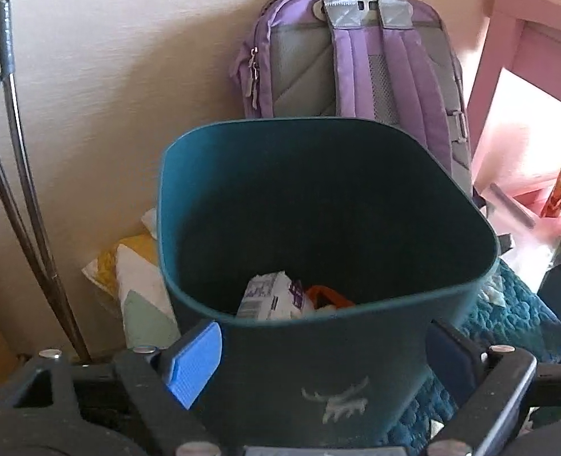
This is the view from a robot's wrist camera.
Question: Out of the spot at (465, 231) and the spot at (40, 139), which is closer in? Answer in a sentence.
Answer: The spot at (465, 231) sits closer.

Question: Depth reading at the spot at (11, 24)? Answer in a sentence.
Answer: The depth is 41.3 cm.

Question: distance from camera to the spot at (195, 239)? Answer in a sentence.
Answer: The camera is 41.3 cm from the spot at (195, 239).

